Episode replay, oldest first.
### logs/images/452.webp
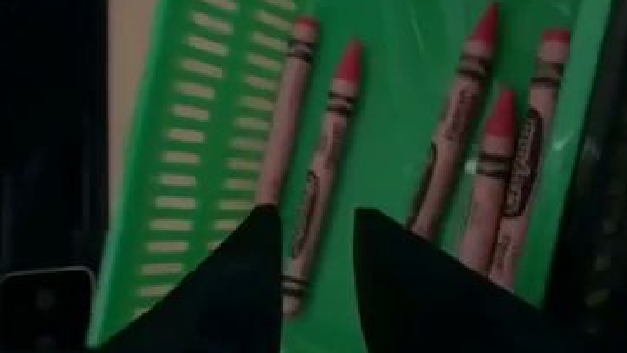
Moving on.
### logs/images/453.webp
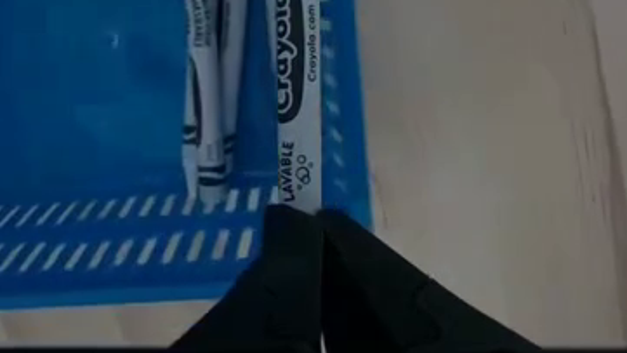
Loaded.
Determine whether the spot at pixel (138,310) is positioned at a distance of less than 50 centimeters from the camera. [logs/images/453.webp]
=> Yep
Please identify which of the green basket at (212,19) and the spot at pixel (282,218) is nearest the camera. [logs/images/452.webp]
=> Pretty sure it's the green basket at (212,19).
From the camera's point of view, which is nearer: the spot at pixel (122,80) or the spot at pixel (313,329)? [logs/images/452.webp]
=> The closer one is the spot at pixel (313,329).
